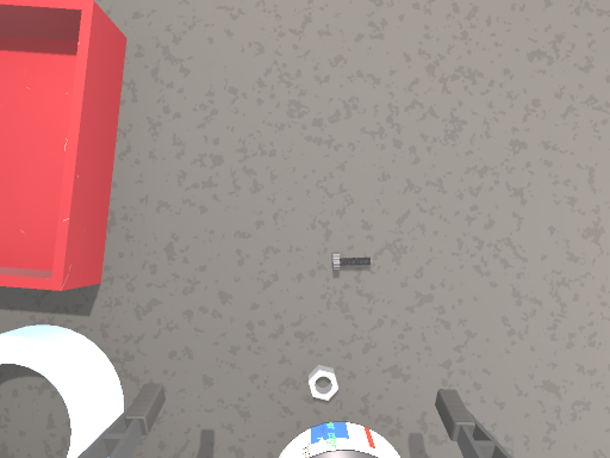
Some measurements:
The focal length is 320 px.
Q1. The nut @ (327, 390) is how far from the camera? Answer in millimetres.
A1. Seen from the camera, the nut @ (327, 390) lies at a depth of 191 mm.

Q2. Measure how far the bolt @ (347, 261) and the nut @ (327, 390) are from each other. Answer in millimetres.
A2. The direct distance between the bolt @ (347, 261) and the nut @ (327, 390) works out to 79 mm.

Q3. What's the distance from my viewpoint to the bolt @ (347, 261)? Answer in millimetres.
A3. The bolt @ (347, 261) sits 192 mm from the camera.

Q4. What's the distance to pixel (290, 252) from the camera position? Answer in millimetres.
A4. Looking through the camera, pixel (290, 252) is about 200 mm away.

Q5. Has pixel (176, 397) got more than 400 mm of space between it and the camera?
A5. No

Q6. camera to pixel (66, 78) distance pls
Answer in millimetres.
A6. Looking through the camera, pixel (66, 78) is about 203 mm away.

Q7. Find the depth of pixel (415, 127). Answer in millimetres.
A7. The distance from the camera to pixel (415, 127) is 203 mm.

